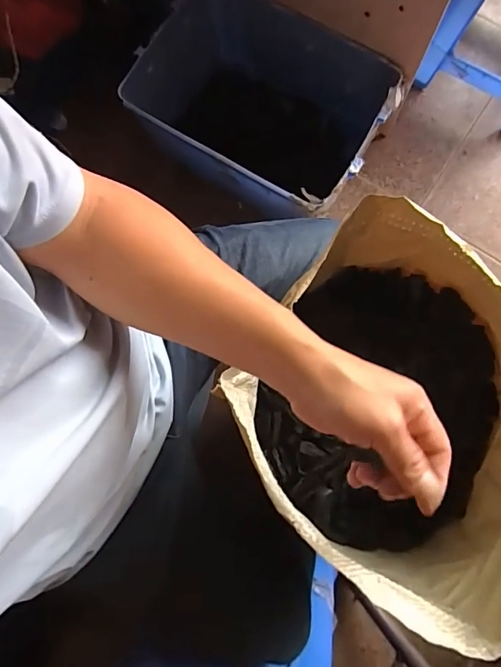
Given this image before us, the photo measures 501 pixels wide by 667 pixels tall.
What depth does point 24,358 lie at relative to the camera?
27.9 centimetres

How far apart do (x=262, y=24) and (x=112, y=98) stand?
38.5 centimetres

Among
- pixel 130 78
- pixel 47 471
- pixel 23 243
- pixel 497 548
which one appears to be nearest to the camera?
pixel 23 243

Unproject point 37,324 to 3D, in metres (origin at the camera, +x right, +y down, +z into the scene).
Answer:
(-0.127, -0.010, 0.274)

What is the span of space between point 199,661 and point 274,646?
9.2 cm

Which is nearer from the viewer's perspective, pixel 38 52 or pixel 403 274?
pixel 403 274

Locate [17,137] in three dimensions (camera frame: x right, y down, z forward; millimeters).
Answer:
(-134, -118, 245)

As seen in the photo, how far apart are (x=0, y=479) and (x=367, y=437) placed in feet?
0.758

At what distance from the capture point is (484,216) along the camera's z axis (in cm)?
102.8

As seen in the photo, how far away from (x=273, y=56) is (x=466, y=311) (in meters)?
0.805

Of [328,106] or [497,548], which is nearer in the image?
[497,548]

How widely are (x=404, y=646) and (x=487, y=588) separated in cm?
57.4

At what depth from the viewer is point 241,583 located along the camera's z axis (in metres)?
0.604

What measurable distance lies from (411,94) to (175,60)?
0.635 m

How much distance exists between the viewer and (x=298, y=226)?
0.588 m

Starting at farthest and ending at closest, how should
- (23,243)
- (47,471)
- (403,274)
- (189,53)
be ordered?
(189,53) > (403,274) > (47,471) > (23,243)

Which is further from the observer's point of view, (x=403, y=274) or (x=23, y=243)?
(x=403, y=274)

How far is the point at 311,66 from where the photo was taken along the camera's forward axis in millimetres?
950

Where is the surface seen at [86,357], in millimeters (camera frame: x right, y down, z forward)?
(-124, 12, 349)

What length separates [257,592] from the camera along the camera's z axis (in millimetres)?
603

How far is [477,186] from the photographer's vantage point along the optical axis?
1.023 m

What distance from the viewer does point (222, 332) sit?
1.064 ft

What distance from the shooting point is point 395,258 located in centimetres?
54.7
